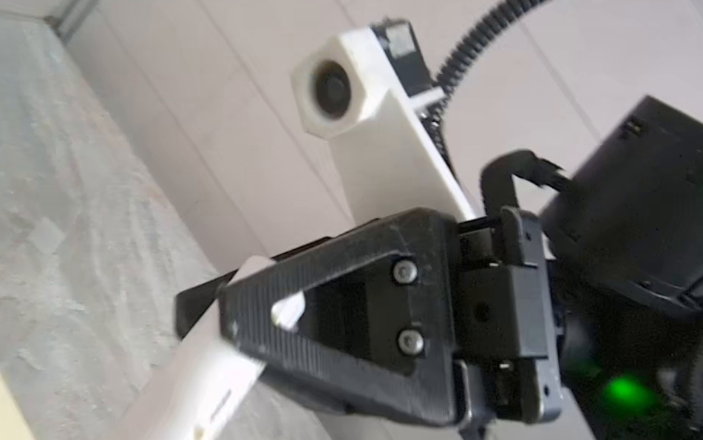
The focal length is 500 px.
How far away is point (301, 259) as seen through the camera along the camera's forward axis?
158mm

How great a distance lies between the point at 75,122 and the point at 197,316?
0.504 m

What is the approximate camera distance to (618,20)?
24.98 inches

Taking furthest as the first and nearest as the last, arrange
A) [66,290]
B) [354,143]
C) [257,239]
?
1. [257,239]
2. [66,290]
3. [354,143]

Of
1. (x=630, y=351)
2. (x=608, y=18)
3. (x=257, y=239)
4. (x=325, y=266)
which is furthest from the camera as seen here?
(x=257, y=239)

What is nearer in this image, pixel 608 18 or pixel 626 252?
pixel 626 252

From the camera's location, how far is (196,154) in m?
0.705

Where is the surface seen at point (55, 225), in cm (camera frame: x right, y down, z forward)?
(-28.7, 0.4, 43.0)

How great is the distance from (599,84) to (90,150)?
22.43 inches

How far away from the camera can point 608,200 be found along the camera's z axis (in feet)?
0.763

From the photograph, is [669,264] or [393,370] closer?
[393,370]

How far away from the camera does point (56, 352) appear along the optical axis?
0.357 m

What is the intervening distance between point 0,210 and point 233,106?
0.365 meters

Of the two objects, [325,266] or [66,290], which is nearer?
[325,266]

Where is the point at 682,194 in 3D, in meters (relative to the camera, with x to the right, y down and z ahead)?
(0.109, -0.007, 0.219)

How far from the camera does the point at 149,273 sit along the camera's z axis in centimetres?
52.5

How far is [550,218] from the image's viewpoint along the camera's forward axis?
0.810 ft

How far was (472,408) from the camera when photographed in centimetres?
17.3

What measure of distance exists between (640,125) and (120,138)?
56.6cm

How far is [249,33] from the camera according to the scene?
665mm

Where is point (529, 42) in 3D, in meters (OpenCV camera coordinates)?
(0.179, -0.178, 0.645)

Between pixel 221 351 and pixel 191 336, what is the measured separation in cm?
1.2

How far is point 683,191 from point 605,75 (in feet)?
1.532
